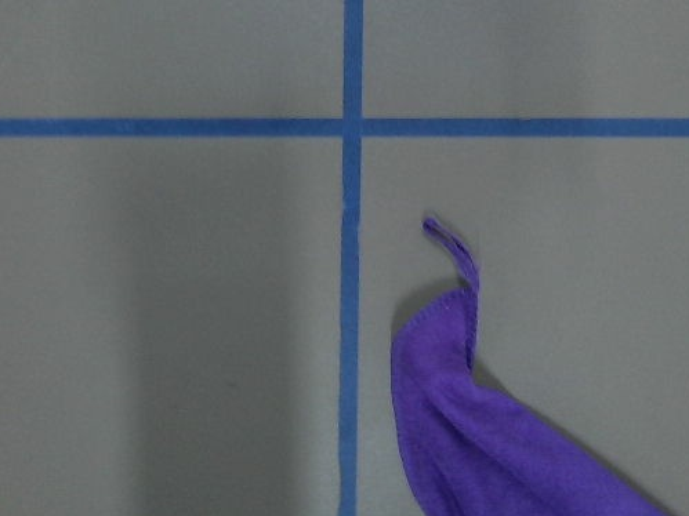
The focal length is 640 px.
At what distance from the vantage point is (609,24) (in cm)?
32.0

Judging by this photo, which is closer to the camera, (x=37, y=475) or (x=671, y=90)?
(x=671, y=90)

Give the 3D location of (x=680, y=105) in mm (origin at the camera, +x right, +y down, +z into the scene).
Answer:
(175, -79, 321)

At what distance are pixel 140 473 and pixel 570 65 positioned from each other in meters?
0.317

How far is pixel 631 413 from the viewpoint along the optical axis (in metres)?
0.336

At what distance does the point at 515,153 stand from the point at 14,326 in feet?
0.933

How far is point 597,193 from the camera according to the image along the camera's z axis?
32.8cm

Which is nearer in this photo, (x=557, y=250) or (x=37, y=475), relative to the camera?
(x=557, y=250)

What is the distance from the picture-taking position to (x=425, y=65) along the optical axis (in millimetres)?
329

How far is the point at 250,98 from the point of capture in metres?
0.338

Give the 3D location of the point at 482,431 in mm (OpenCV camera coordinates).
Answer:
(69, 87, 322)

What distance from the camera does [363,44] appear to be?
1.086 feet

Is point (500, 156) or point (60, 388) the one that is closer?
point (500, 156)

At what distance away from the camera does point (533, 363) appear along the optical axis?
33.8 centimetres

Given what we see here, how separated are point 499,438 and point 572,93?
182 millimetres

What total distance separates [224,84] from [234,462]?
20.3cm

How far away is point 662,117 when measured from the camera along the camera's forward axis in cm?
32.2

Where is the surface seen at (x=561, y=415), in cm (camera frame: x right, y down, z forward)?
(11.6, 8.4, 33.9)

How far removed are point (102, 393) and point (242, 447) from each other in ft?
0.265

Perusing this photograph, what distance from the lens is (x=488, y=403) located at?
0.326m

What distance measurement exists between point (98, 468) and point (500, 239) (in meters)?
0.250
